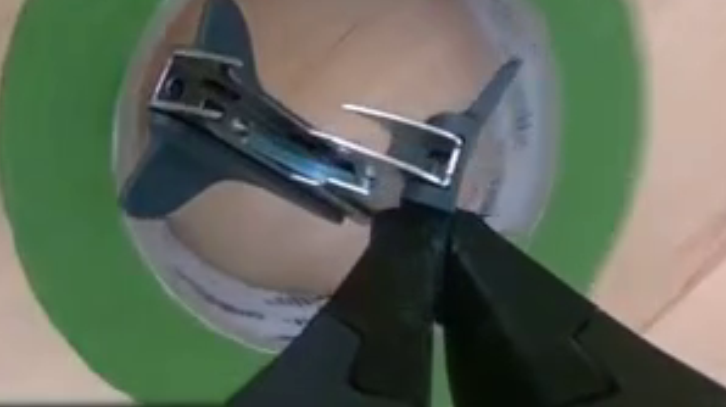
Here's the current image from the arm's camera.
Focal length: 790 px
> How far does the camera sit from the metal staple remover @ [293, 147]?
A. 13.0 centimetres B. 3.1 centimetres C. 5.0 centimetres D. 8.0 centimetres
A
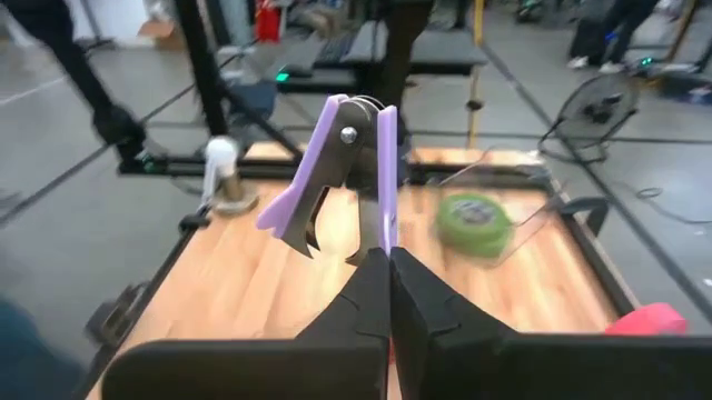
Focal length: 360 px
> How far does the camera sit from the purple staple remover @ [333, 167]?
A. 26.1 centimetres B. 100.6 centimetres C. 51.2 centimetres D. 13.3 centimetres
D
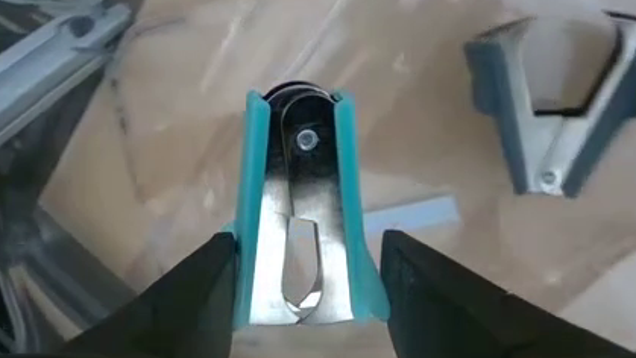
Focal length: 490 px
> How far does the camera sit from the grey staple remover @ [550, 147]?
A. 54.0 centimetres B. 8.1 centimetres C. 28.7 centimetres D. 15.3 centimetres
D
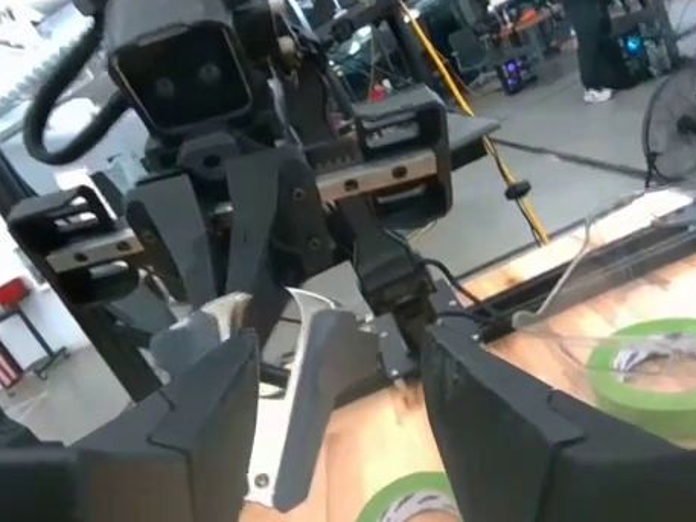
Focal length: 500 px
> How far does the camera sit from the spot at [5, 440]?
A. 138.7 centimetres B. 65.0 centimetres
B
